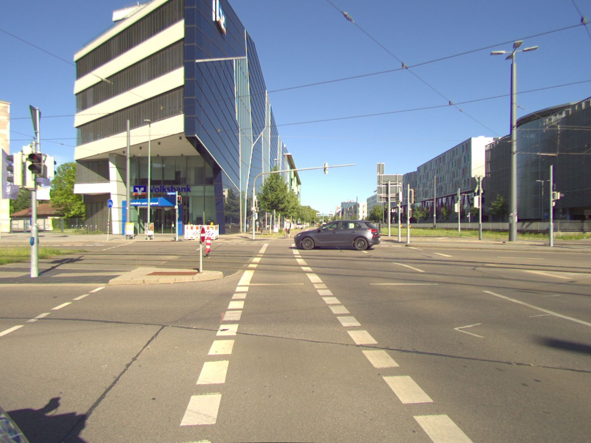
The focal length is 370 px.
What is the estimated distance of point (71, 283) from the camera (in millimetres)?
8498

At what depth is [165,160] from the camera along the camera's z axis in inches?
1550

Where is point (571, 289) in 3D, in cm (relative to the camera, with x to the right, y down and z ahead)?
(549, 132, 761)

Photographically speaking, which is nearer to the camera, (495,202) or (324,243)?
(324,243)

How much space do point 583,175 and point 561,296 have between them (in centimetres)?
7831

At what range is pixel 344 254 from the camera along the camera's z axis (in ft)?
52.7

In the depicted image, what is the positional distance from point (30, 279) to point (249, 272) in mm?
5577

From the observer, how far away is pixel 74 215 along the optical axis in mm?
67621

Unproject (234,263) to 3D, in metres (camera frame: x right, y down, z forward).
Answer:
(-2.06, 1.40, 12.39)

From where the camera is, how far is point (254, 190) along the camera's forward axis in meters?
29.1

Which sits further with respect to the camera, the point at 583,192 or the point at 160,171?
the point at 583,192

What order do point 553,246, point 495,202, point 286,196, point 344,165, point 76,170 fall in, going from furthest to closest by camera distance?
1. point 495,202
2. point 76,170
3. point 286,196
4. point 344,165
5. point 553,246

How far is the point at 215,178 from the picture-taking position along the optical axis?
117 ft

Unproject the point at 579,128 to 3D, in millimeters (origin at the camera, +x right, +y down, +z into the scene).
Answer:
(51781, -16567, 69940)

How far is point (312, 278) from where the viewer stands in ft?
29.9

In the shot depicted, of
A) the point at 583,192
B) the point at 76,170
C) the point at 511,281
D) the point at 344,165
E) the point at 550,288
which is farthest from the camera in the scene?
the point at 583,192

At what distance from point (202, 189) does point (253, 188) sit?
39.1 ft

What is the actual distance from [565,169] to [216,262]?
288 ft

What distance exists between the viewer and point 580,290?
7.57 m

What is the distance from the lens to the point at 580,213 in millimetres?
76191

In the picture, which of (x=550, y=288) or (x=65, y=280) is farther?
(x=65, y=280)

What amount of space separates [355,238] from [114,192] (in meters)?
29.5

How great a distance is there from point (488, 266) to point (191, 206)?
33851 millimetres
